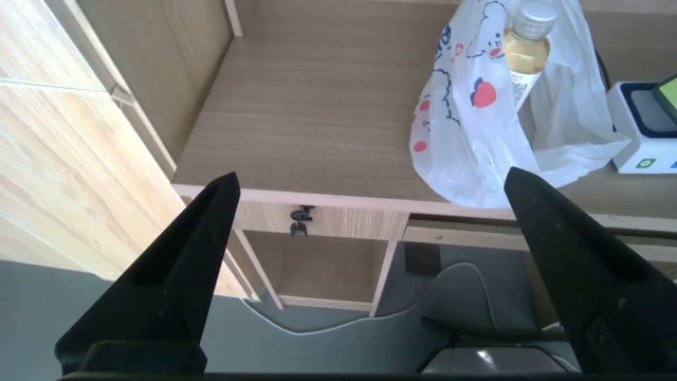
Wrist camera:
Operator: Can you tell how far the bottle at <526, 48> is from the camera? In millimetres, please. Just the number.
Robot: 366
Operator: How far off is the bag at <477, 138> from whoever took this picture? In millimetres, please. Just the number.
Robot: 357
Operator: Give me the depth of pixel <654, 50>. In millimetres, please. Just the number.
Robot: 606
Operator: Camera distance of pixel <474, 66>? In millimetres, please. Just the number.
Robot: 350
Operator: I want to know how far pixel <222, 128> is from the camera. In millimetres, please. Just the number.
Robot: 494
